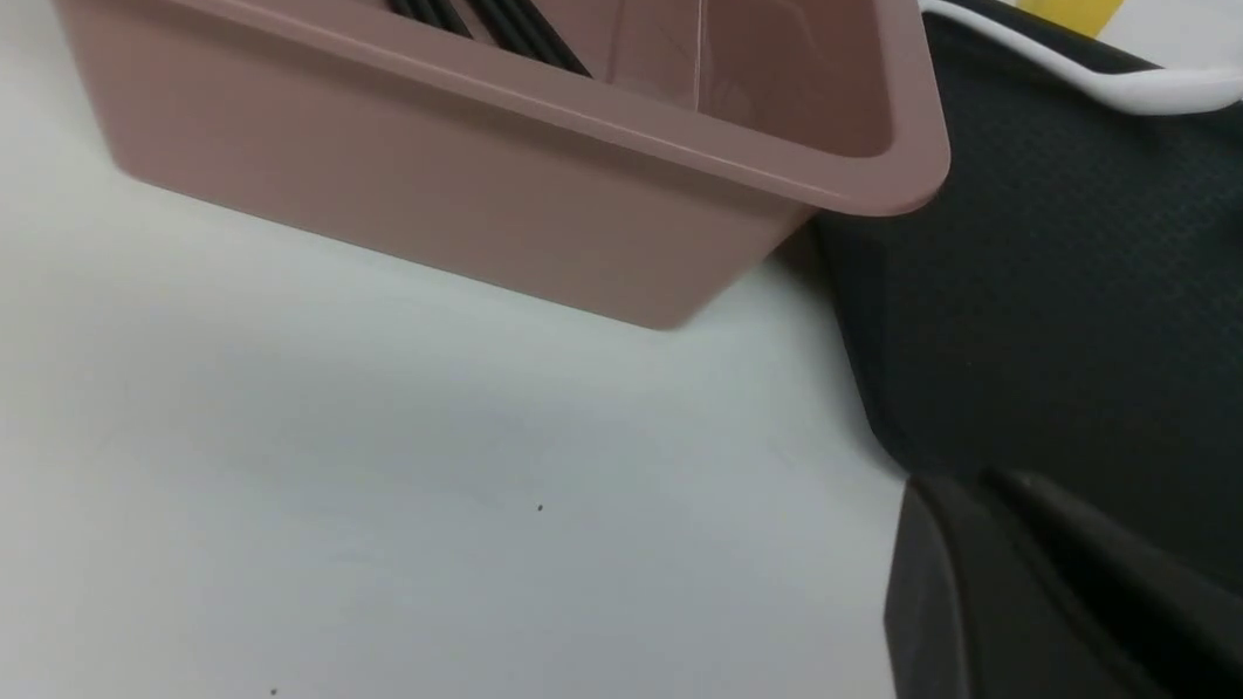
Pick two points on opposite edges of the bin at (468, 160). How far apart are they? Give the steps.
True span ≈ 20.5 cm
Edges: (87, 93), (936, 93)
Span in the image = 936 − 87 = 849 px
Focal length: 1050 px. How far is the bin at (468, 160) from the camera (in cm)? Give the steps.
Depth = focal length × true span / span in the image = 1050 × 20.5 / 849 = 25.4 cm
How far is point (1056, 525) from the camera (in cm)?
10.3
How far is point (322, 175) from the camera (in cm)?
26.3
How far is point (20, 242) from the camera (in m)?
0.26
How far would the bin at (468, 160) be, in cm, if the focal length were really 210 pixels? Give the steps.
Depth = focal length × true span / span in the image = 210 × 20.5 / 849 = 5.1 cm
